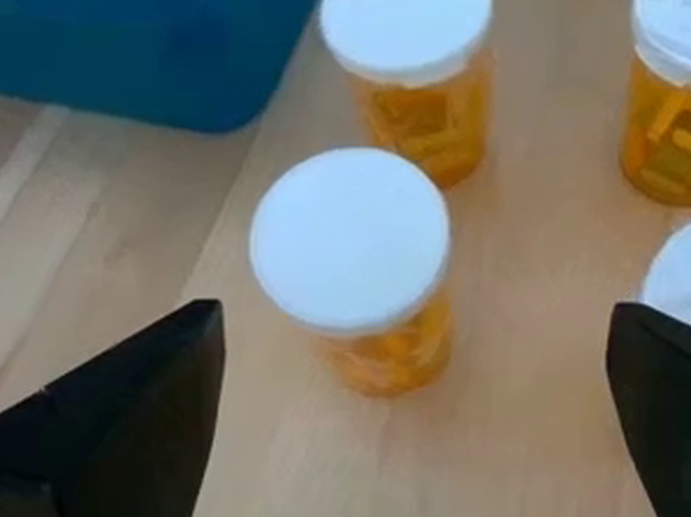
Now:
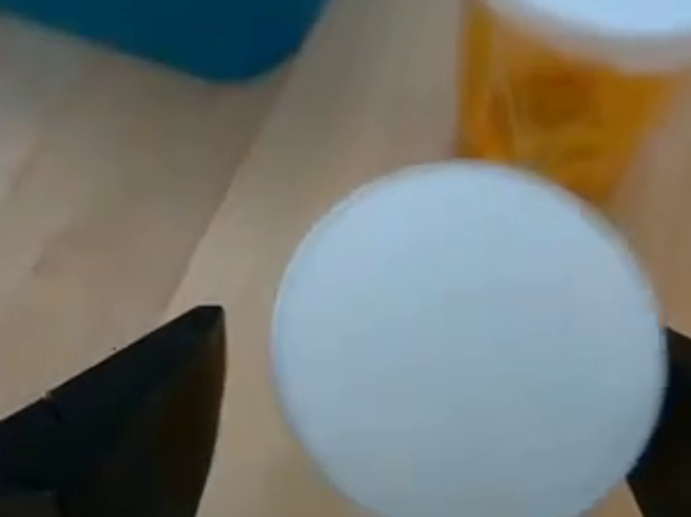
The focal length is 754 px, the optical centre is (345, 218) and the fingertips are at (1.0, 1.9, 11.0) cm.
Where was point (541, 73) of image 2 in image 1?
[376, 99]
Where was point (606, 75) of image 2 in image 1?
[400, 91]
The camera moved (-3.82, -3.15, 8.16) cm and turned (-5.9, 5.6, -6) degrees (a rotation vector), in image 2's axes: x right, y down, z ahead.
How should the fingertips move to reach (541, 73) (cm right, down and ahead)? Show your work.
Same point in image 1: (376, 99)
Lens distortion: small
Corrected for the turn = (376, 99) rotated by (5.9, -5.6, 6) degrees = (319, 18)
Shift in x = 319 - 541 = -222 px
Pixels from centre = 319 - 345 = -26 px
Depth = (focal length × move right - pixels from centre × move ahead) / shift = (754 × (-3.82) - (-26) × 8.16) / (-222) = (-2880.28 - (-212.16)) / (-222) = -2668.12 / (-222) = 12.0 cm
Right of the camera = (x - centre x) × depth / focal length = (541 - 345) × 12.0 / 754 = 3.1 cm
Down from the camera = (y - centre y) × depth / focal length = (73 - 218) × 12.0 / 754 = -2.3 cm
From the fingertips = (right, down, depth) - fingertips = (3.1, -2.3, 12.0) - (1.0, 1.9, 11.0) = (2.1, -4.2, 1.0) cm
Between the fingers? no
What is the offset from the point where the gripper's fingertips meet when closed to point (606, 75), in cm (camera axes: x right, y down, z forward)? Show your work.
Same point in image 1: (400, 91)
Lens distortion: small
Corrected for the turn = (400, 91) rotated by (5.9, -5.6, 6) degrees = (344, 13)
Shift in x = 344 - 606 = -262 px
Pixels from centre = 344 - 345 = -1 px
Depth = (focal length × move right - pixels from centre × move ahead) / shift = (754 × (-3.82) - (-1) × 8.16) / (-262) = (-2880.28 - (-8.16)) / (-262) = -2872.12 / (-262) = 11.0 cm
Right of the camera = (x - centre x) × depth / focal length = (606 - 345) × 11.0 / 754 = 3.8 cm
Down from the camera = (y - centre y) × depth / focal length = (75 - 218) × 11.0 / 754 = -2.1 cm
From the fingertips = (right, down, depth) - fingertips = (3.8, -2.1, 11.0) - (1.0, 1.9, 11.0) = (2.8, -4.0, 0.0) cm
Between the fingers? no
